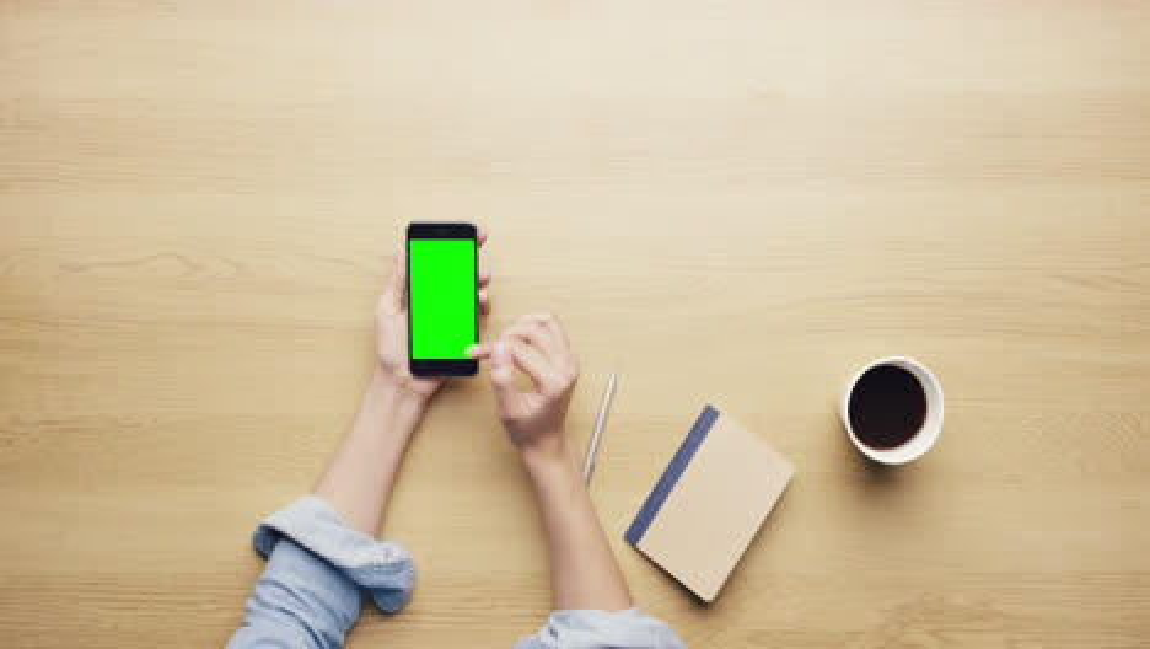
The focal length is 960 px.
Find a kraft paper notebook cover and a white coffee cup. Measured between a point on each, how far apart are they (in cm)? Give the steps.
Kraft paper notebook cover: pixel (711, 502), depth ≈ 87.1 cm
White coffee cup: pixel (915, 438), depth ≈ 83.9 cm
Gap in the image plane ≈ 18.5 cm
Depth gap = 87.1 - 83.9 = 3.2 cm
Straight-line distance = √(gap in the image plane² + depth gap²) = √(18.5² + 3.2²) = 18.8 cm
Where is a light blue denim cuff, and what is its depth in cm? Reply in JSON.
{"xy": [342, 549], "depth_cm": 83.9}
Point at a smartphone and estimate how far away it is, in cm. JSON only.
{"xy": [443, 298], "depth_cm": 86.0}
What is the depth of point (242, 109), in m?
0.889
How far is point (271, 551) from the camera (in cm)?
87.1
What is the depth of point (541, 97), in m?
0.887
